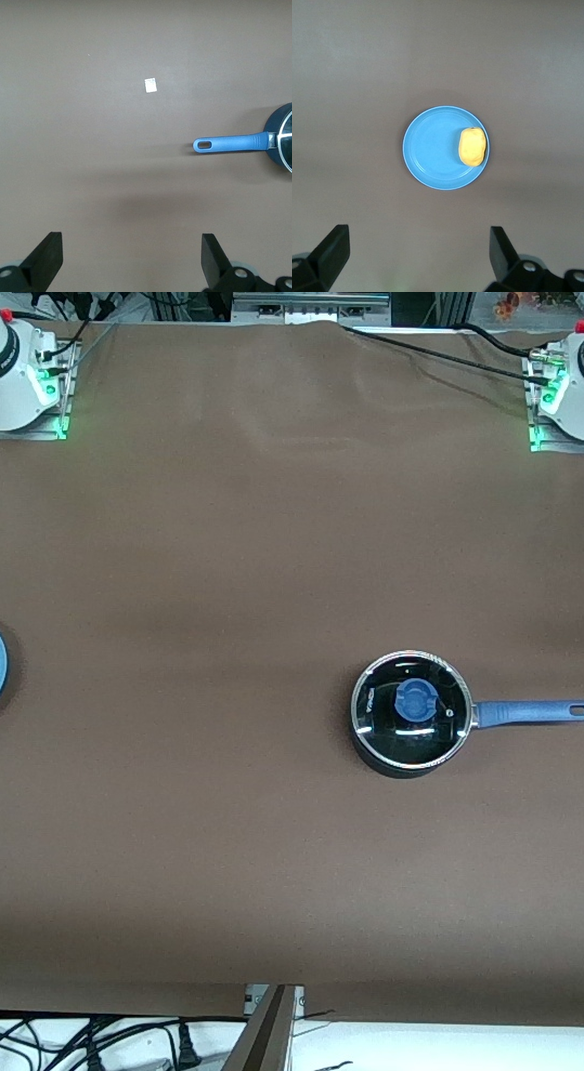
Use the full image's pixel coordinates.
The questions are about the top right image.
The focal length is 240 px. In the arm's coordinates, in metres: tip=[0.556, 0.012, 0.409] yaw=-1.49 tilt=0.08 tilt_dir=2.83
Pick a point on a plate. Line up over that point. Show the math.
Plate: at (430, 150)
Spot straight below the gripper: (436, 137)
Gap right in the image ≈ -0.016 m
Gap up in the image ≈ -0.033 m
Image right, in the arm's axes = (cos(yaw), sin(yaw)) = (cos(-1.49), sin(-1.49)) = (0.081, -0.997)
Image up, in the arm's axes = (-sin(yaw), cos(yaw)) = (0.997, 0.081)
Move = gap right × image right + gap up × image up = -0.016 × (0.081, -0.997) + (-0.033) × (0.997, 0.081) = (-0.034, 0.013) m
New position = tip + move = (0.556, 0.012) + (-0.034, 0.013) = (0.522, 0.025) m
Distance to move = √((-0.034)² + 0.013²) = 0.036 m
Lined up already (within 0.02 m)? 0.036 ≥ 0.02, so no
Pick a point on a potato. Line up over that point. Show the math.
Potato: at (472, 146)
Spot straight below the gripper: (436, 137)
Gap right in the image ≈ 0.079 m
Gap up in the image ≈ -0.015 m
Image right, in the arm's axes = (cos(yaw), sin(yaw)) = (cos(-1.49), sin(-1.49)) = (0.081, -0.997)
Image up, in the arm's axes = (-sin(yaw), cos(yaw)) = (0.997, 0.081)
Move = gap right × image right + gap up × image up = 0.079 × (0.081, -0.997) + (-0.015) × (0.997, 0.081) = (-0.009, -0.080) m
New position = tip + move = (0.556, 0.012) + (-0.009, -0.080) = (0.547, -0.068) m
Distance to move = √((-0.009)² + (-0.080)²) = 0.081 m
Lined up already (within 0.02 m)? 0.081 ≥ 0.02, so no
